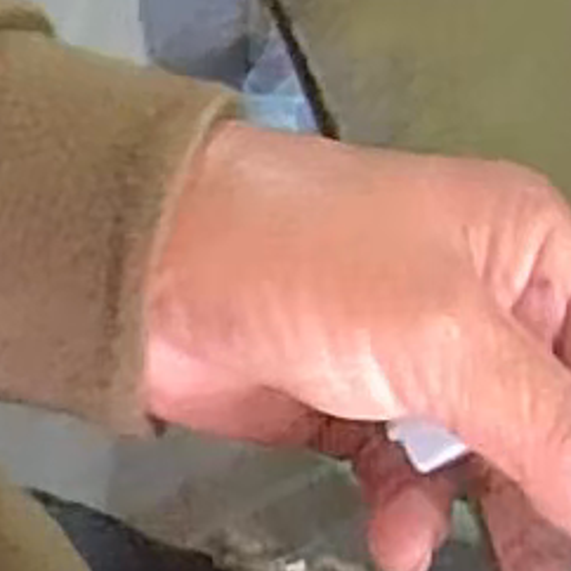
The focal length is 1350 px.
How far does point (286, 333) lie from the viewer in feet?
0.77

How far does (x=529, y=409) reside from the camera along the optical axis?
0.763ft

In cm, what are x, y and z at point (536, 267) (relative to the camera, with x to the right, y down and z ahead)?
(4.8, -0.3, 25.5)

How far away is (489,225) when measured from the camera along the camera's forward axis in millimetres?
252

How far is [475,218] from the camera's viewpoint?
0.826 ft

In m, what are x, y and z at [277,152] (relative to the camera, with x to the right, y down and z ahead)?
(-0.002, -0.024, 0.246)

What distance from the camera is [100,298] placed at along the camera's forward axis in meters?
0.24

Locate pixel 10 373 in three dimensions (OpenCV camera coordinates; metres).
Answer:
(-0.053, 0.017, 0.262)

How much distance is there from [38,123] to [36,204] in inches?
0.62

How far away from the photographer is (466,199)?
0.25 m

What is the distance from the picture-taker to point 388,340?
0.23 meters

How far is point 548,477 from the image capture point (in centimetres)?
23.6

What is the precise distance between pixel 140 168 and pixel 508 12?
19.5 cm

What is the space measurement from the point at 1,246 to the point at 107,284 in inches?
0.82

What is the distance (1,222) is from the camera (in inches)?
9.48
